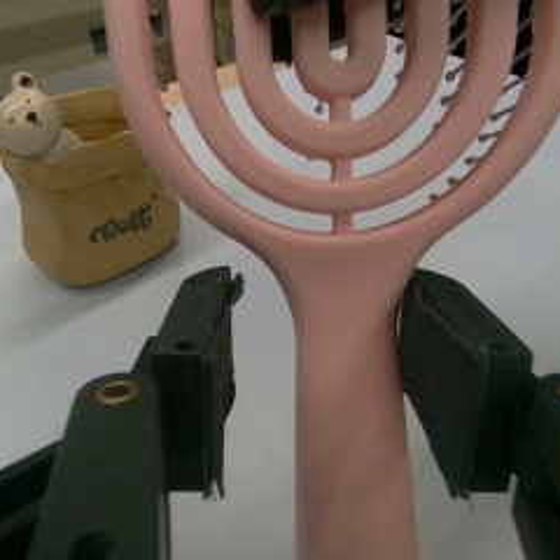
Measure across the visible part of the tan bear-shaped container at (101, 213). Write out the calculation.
Physical span ≈ 10.4 cm
Edge pixels: (17, 77), (127, 272)
Span in the image = √((127 − 17)² + (272 − 77)²) = 224 px
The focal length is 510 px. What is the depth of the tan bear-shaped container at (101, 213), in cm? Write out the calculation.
Depth = focal length × physical span / span in the image = 510 × 10.4 / 224 = 23.7 cm
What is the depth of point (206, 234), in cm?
30.0
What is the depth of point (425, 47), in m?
0.08
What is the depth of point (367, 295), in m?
0.09
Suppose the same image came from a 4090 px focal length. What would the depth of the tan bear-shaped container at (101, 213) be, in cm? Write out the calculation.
Depth = focal length × physical span / span in the image = 4090 × 10.4 / 224 = 189.9 cm
